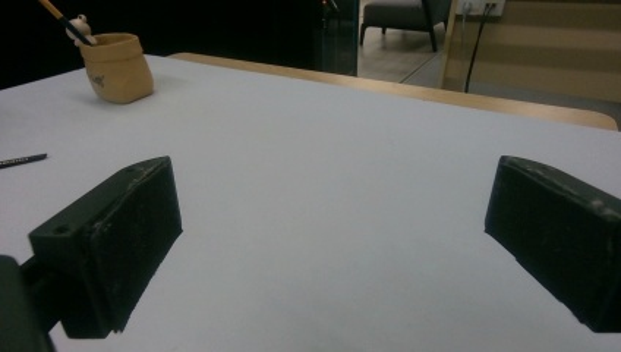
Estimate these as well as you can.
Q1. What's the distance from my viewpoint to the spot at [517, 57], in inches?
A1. The spot at [517, 57] sits about 50.4 inches away.

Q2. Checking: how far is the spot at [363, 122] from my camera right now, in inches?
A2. Roughly 13.9 inches.

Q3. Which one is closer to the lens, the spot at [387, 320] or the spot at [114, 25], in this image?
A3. The spot at [387, 320].

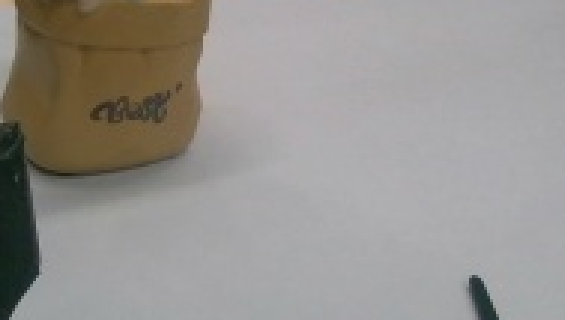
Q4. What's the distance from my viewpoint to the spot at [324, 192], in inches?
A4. The spot at [324, 192] sits about 11.5 inches away.

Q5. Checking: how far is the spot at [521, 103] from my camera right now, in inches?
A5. Roughly 16.2 inches.

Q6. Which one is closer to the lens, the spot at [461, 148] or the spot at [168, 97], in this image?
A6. The spot at [168, 97].

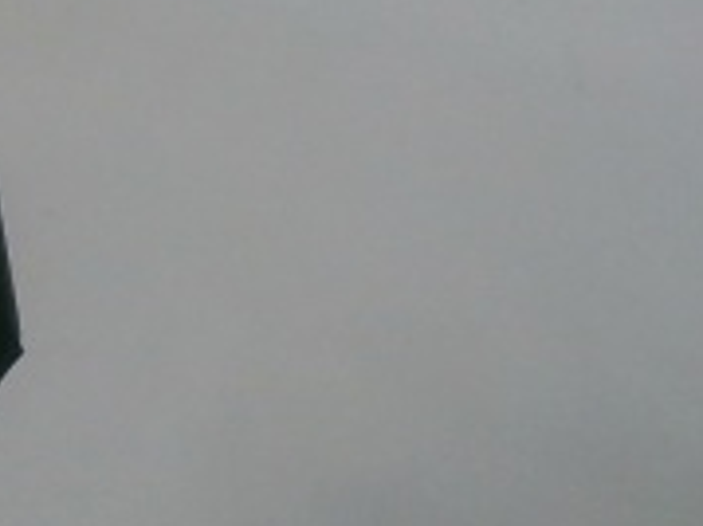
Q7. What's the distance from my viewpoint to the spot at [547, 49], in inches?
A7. The spot at [547, 49] sits about 12.8 inches away.

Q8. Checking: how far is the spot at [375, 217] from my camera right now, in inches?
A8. Roughly 9.9 inches.

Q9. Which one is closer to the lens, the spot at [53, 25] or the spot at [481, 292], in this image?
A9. The spot at [481, 292].

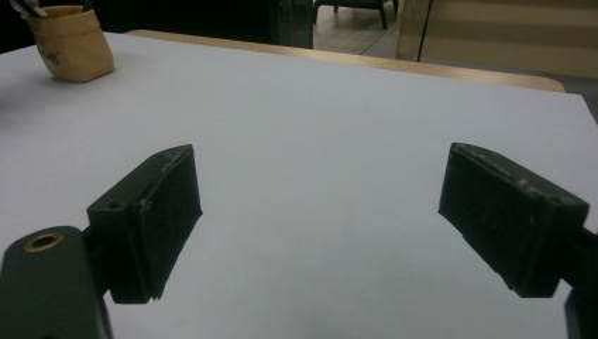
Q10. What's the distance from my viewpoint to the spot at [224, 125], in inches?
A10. The spot at [224, 125] sits about 11.7 inches away.

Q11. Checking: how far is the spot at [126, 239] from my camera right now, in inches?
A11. Roughly 2.6 inches.

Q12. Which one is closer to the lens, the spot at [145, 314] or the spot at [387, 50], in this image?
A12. The spot at [145, 314].

